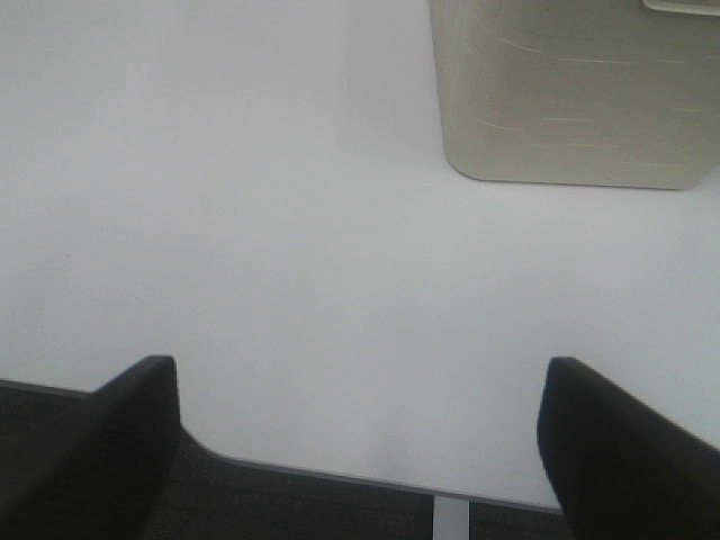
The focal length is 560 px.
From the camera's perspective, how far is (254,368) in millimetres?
363

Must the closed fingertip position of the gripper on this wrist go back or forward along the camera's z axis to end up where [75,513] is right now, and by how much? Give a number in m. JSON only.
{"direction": "back", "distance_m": 0.041}

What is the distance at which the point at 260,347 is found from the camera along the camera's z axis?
14.63 inches

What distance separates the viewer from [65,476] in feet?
0.250

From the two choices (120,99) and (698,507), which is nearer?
(698,507)

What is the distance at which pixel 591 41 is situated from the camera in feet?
1.045

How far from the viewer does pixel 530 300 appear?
1.305 ft

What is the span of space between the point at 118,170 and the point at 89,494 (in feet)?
1.313

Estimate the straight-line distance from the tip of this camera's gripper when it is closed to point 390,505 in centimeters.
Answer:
23.6

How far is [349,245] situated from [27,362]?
8.74 inches

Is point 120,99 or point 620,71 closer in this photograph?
point 620,71

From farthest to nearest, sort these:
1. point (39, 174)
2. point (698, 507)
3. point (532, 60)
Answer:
point (39, 174) > point (532, 60) > point (698, 507)

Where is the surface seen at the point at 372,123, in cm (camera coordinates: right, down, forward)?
(1.1, -10.9, 48.2)

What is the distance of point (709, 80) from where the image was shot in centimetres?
34.1

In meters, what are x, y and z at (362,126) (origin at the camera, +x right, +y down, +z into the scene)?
(0.002, -0.106, 0.480)

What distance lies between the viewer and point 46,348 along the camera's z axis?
0.363 meters

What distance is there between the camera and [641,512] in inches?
3.30

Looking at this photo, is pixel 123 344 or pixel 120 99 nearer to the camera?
pixel 123 344

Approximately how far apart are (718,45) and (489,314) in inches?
8.14

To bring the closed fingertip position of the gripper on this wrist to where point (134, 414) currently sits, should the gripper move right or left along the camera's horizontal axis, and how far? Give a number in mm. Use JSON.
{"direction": "left", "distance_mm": 39}

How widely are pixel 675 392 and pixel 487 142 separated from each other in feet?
0.679

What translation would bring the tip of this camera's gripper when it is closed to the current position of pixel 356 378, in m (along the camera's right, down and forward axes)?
(-0.003, 0.051, 0.242)

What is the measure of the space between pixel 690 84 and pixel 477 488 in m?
0.273

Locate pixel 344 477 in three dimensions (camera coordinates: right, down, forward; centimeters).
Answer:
(-0.9, 13.3, 33.1)

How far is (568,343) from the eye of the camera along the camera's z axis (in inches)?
15.03

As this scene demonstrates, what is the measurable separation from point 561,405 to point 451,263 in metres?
0.303

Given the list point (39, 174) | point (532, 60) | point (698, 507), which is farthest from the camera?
point (39, 174)
